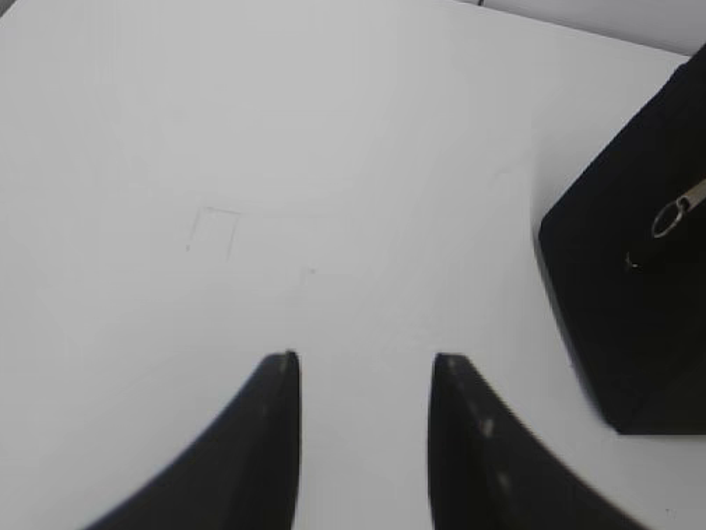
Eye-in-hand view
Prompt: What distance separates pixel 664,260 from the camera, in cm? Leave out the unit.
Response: 34.7

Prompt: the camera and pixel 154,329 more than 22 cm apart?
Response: yes

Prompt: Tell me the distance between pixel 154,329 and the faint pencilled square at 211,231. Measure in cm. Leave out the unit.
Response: 7.5

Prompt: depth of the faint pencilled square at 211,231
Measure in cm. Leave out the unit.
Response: 41.7

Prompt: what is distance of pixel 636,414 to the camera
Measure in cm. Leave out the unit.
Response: 37.1

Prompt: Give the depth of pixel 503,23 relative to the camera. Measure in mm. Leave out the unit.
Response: 628

